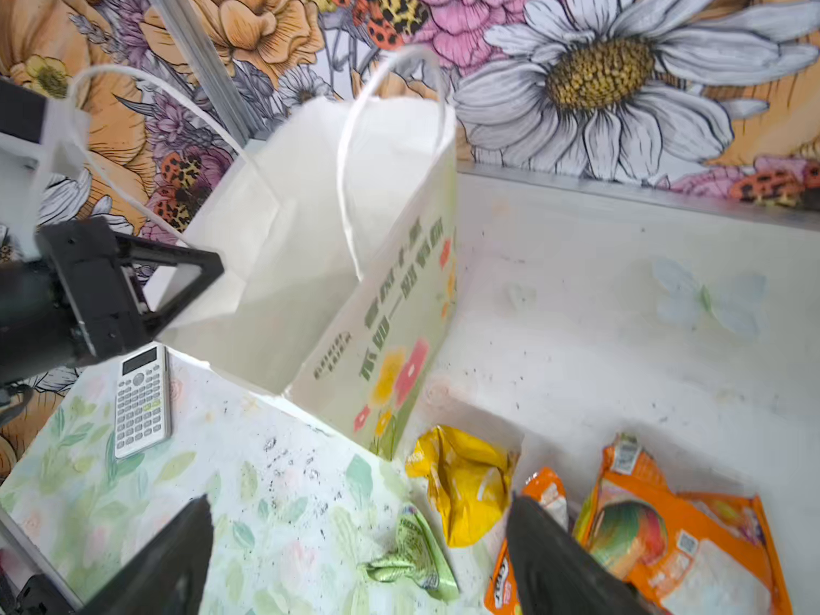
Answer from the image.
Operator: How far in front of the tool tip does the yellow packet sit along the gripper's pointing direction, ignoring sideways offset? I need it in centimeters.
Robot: 15.1
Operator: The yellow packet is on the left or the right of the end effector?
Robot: right
